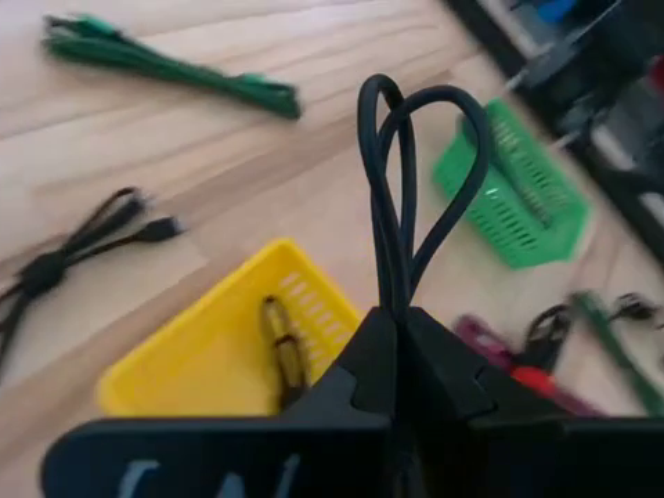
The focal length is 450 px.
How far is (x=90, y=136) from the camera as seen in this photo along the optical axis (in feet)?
0.887

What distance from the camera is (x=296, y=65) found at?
396 millimetres

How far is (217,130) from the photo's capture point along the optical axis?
319 millimetres

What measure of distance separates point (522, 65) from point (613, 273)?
31.8cm

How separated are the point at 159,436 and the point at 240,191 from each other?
11.01 inches

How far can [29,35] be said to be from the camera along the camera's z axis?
0.280 metres

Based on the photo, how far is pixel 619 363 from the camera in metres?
0.443

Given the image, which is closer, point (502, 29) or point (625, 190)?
point (625, 190)

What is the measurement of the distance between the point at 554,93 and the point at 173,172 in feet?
1.751

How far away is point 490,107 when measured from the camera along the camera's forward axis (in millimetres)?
439

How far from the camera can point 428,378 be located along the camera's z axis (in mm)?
74

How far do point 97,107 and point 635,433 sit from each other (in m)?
0.315

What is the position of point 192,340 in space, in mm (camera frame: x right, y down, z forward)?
(-67, 45, 221)

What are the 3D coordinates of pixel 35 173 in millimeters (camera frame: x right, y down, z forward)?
(-157, -40, 246)

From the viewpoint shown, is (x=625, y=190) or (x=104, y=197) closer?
(x=104, y=197)

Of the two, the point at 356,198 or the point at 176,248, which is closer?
the point at 176,248

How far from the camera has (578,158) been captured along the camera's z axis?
2.005 ft
